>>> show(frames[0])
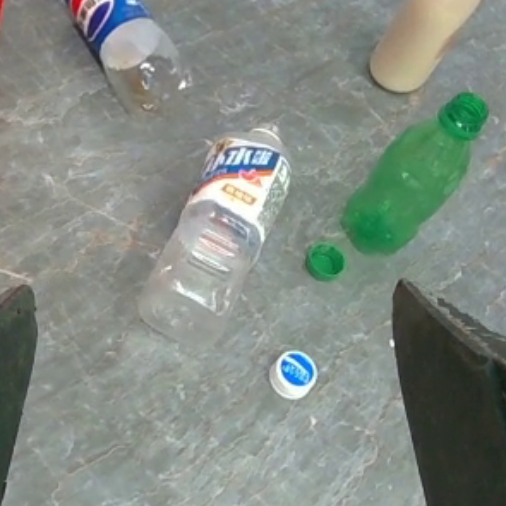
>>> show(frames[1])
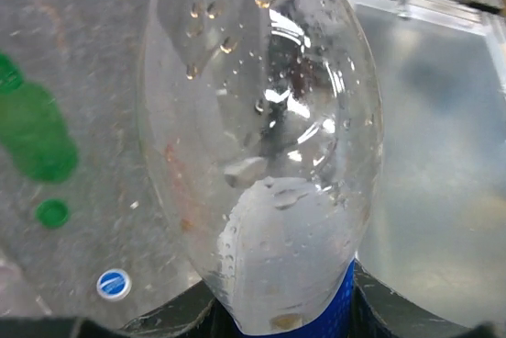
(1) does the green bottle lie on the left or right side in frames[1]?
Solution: left
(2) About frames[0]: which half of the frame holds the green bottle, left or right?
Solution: right
